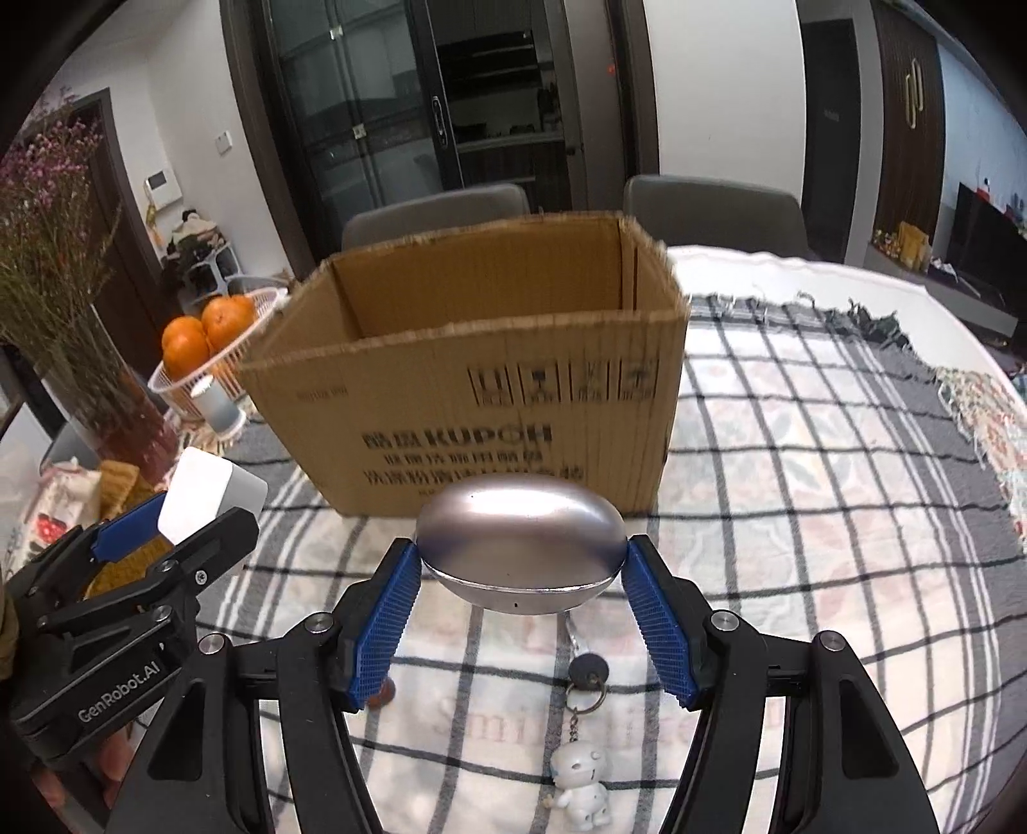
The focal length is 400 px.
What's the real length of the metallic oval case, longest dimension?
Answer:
Roughly 6.2 centimeters.
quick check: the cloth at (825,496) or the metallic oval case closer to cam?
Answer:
The metallic oval case.
